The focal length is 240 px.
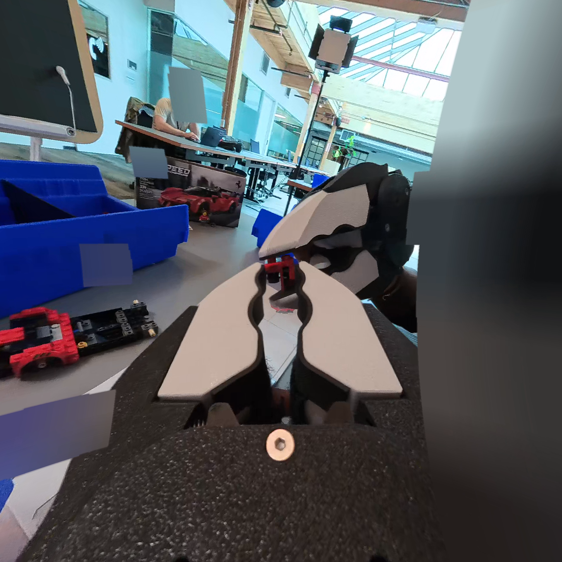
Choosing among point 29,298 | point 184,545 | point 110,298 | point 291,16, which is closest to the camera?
point 184,545

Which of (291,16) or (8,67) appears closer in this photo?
(8,67)

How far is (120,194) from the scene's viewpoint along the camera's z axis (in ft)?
8.884

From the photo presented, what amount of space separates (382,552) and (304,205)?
131 mm

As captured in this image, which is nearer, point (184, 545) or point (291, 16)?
point (184, 545)

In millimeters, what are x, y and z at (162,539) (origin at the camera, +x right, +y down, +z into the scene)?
(-19, 42, 38)

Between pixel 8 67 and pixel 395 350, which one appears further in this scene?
pixel 8 67

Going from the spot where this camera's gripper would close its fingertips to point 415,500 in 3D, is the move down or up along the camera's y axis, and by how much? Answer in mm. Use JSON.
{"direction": "down", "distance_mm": 48}

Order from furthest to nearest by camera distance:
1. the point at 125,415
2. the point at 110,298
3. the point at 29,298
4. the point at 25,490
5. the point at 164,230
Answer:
1. the point at 164,230
2. the point at 110,298
3. the point at 29,298
4. the point at 25,490
5. the point at 125,415

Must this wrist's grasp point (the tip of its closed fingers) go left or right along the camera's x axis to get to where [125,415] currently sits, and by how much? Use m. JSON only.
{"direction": "left", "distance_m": 0.039}

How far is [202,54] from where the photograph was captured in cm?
462.1

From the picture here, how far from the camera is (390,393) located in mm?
63

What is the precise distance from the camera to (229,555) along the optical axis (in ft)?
0.122

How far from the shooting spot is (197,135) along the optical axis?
9.276 ft

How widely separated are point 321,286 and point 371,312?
24 mm

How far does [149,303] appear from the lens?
0.323m

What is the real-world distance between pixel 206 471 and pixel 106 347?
0.259 metres

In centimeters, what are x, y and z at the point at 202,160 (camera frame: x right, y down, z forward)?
(-83.7, -129.1, 252.2)

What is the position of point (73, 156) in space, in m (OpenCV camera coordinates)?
(-3.070, -1.842, 3.495)

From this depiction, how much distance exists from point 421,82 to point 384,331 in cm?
686.6

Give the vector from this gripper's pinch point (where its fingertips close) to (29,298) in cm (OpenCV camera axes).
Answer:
(-27.1, 2.8, 11.0)

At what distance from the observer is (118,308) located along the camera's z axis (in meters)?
0.283

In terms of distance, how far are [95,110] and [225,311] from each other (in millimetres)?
568

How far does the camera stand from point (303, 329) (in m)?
0.084

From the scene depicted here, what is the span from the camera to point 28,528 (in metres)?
0.134

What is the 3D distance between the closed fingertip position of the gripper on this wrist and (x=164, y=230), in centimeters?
31.3

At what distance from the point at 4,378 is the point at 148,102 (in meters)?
6.197
